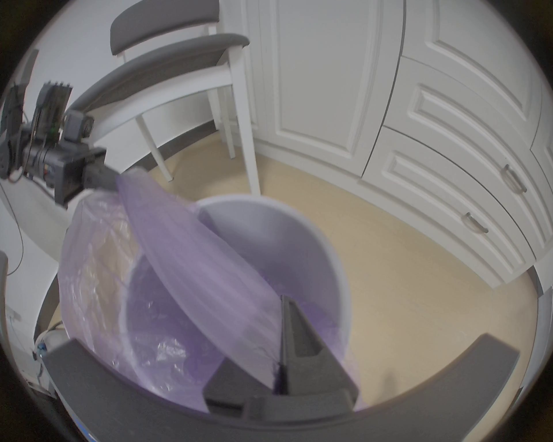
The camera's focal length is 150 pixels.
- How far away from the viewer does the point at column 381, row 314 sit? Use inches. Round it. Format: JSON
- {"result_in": 11}
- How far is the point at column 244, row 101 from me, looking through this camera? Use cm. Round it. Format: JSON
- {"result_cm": 24}
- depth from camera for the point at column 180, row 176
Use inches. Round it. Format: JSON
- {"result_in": 25}
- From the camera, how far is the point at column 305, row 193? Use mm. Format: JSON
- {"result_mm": 523}
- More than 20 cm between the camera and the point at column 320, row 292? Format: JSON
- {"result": false}
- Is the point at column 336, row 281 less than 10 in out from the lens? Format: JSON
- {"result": true}
